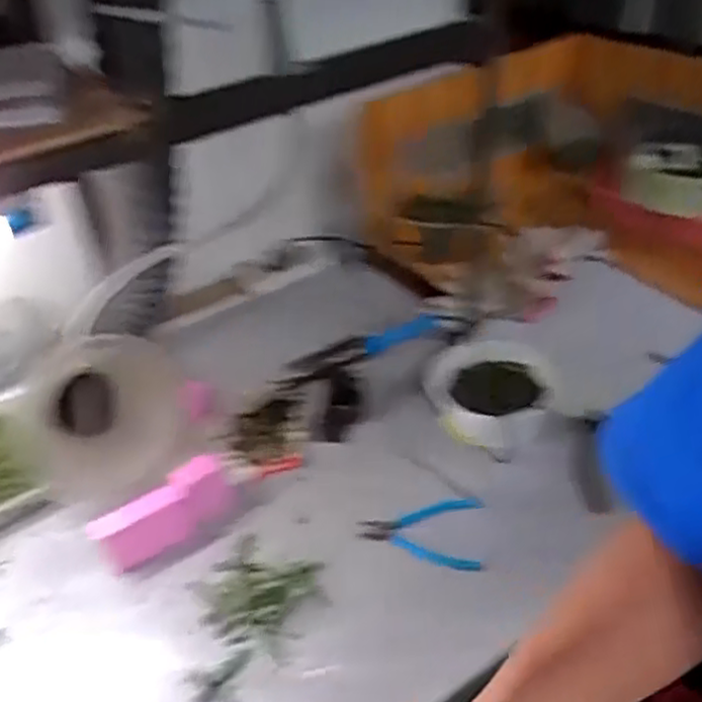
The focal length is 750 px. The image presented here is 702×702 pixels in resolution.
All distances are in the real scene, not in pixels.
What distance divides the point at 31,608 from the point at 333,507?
15.11 inches

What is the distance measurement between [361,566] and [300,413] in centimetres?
28.5

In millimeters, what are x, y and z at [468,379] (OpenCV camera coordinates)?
(171, 42, 1089)

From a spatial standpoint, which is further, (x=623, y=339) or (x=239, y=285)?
(x=239, y=285)

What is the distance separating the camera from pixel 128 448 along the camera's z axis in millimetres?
1056

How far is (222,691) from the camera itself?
779 mm

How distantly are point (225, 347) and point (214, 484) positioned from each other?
470mm

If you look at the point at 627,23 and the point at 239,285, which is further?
the point at 627,23

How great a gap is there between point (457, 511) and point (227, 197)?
23.53 inches

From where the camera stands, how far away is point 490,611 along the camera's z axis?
82.1 centimetres

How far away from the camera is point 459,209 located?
5.354 ft

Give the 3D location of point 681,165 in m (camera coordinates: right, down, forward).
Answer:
(0.607, -0.341, 1.380)

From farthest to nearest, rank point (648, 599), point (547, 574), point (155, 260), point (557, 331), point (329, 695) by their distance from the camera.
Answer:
1. point (557, 331)
2. point (155, 260)
3. point (547, 574)
4. point (329, 695)
5. point (648, 599)

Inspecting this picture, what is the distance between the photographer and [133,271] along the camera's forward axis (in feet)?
3.61

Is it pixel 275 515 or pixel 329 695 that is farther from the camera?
pixel 275 515

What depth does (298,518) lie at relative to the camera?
967 millimetres

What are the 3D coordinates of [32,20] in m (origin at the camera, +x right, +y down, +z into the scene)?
(-0.545, -0.566, 1.286)

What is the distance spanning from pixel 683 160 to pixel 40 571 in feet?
4.16

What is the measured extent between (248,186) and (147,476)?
1.506 feet

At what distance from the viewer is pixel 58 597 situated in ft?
3.00

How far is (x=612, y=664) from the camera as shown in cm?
41.3

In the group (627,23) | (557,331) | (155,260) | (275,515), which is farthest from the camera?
(627,23)

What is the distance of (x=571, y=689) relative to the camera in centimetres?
40.1
